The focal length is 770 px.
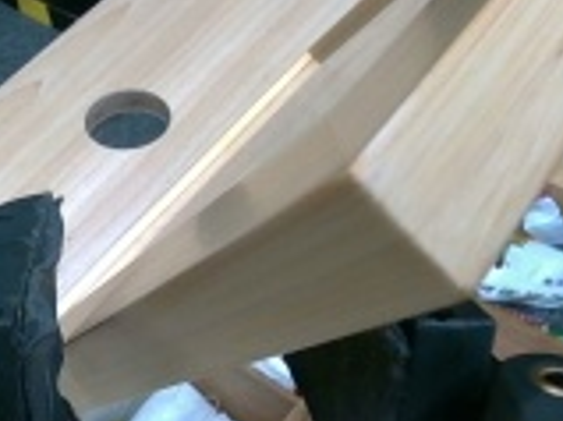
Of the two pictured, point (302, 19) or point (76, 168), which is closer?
point (76, 168)

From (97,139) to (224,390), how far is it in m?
0.213

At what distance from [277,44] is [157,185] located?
13.4cm

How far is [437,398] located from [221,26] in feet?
1.456

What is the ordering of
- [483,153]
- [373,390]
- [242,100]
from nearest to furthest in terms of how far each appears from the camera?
[483,153] < [373,390] < [242,100]

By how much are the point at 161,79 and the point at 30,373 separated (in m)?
0.401

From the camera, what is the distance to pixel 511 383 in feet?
0.261

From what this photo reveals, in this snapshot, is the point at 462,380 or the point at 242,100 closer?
the point at 462,380

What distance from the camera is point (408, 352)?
0.273ft

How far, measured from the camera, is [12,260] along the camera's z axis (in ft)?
0.295

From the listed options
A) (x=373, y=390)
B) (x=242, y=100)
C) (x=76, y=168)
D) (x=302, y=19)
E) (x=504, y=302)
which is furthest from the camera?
(x=302, y=19)

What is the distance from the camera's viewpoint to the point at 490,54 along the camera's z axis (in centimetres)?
7.1

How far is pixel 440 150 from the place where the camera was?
2.60 inches

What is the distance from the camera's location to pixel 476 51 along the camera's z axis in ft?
0.230

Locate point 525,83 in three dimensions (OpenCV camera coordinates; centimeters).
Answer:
(2.0, -1.1, 7.2)

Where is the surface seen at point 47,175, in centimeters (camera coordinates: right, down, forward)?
(-12.9, -2.0, 41.3)

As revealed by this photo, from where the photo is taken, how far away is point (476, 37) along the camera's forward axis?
2.77 inches

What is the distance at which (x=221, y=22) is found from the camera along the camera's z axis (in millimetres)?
505

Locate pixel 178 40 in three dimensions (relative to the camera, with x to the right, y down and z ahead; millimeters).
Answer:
(-66, -107, 494)

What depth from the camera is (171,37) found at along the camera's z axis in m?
0.495

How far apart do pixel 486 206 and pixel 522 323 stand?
0.735 feet

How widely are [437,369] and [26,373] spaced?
44mm

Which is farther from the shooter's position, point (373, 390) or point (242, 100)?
point (242, 100)
